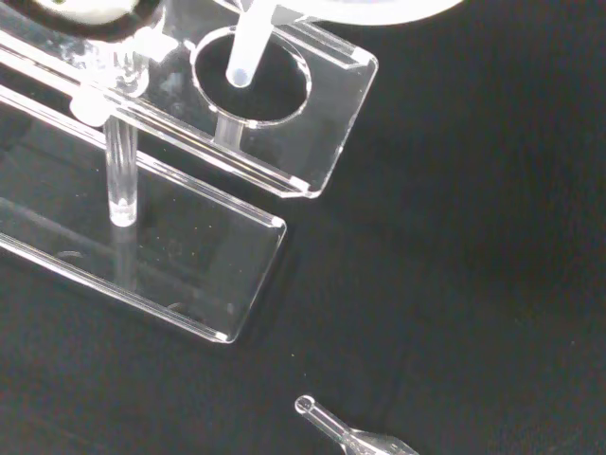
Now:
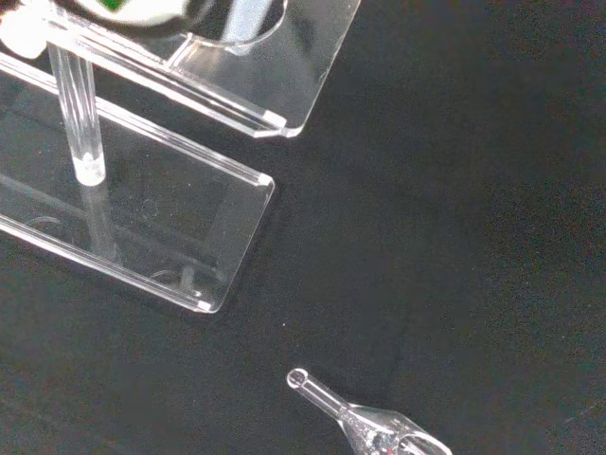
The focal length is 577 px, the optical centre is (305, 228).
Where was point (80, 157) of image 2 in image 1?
[116, 202]
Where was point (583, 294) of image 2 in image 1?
[568, 333]
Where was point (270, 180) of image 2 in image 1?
[282, 222]
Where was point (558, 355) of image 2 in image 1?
[544, 390]
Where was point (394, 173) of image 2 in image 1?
[394, 219]
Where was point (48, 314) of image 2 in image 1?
[82, 341]
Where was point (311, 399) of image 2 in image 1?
[317, 424]
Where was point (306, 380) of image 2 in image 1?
[312, 406]
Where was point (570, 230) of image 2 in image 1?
[556, 274]
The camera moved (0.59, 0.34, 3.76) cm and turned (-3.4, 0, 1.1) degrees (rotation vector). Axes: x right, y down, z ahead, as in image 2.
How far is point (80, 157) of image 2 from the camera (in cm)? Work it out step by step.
Match in image 1: (116, 202)
Lens distortion: small
Corrected for the turn = (116, 202) rotated by (3.4, 0, -1.1) degrees = (114, 171)
Shift in x = 114 - 80 = 34 px
Pixels from centre = 114 - 305 = -191 px
Depth = (focal length * move right - pixels from centre * move ahead) / shift = (577 * 0.59 - (-191) * 3.76) / 34 = (340.43 - (-718.16)) / 34 = 1058.59 / 34 = 31.1 cm
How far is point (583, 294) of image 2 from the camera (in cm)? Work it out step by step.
Match in image 1: (568, 333)
Lens distortion: small
Corrected for the turn = (568, 333) rotated by (3.4, 0, -1.1) degrees = (567, 293)
Shift in x = 567 - 583 = -16 px
Pixels from centre = 567 - 305 = 262 px
Depth = (focal length * move right - pixels from centre * move ahead) / shift = (577 * 0.59 - 262 * 3.76) / (-16) = (340.43 - 985.12) / (-16) = -644.69 / (-16) = 40.3 cm
